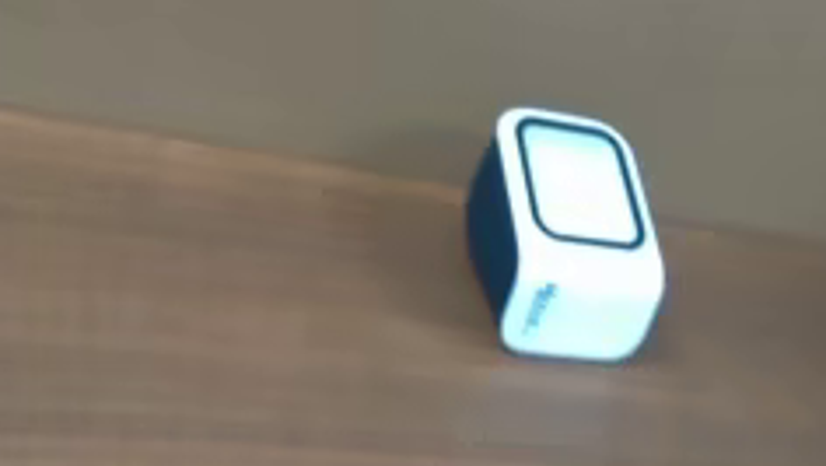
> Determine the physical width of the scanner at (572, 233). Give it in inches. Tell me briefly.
The scanner at (572, 233) is roughly 4.1 inches across.
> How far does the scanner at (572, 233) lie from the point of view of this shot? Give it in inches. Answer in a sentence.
The distance from the camera to the scanner at (572, 233) comes out to 24.2 inches.
